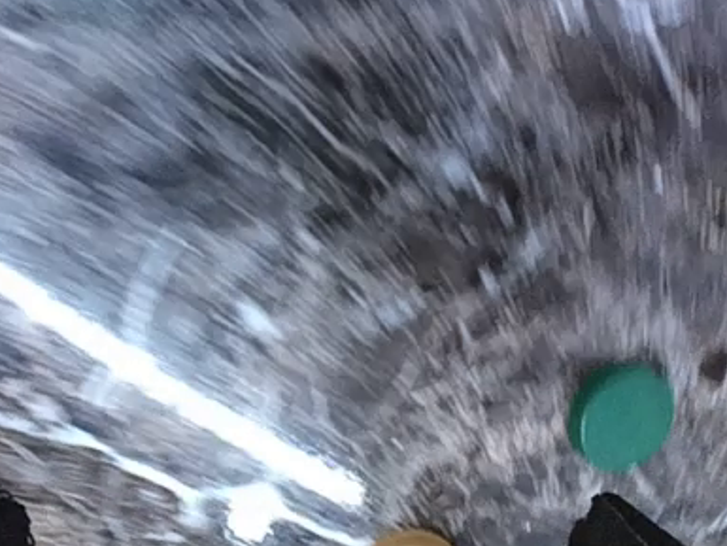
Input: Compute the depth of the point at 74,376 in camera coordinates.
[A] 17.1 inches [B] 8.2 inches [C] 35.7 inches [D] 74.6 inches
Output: B
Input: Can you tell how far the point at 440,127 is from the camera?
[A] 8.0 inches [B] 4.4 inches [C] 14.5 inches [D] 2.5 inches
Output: A
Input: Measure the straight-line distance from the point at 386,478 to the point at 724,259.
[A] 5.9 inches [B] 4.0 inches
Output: A
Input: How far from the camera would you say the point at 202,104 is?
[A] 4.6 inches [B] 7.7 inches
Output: B
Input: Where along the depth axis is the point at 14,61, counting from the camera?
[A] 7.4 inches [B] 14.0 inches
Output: A
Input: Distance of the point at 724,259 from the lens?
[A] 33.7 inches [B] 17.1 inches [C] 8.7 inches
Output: C
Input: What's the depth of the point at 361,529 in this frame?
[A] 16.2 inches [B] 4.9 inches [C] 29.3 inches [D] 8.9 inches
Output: D
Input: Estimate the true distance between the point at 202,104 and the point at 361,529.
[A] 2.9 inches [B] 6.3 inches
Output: B
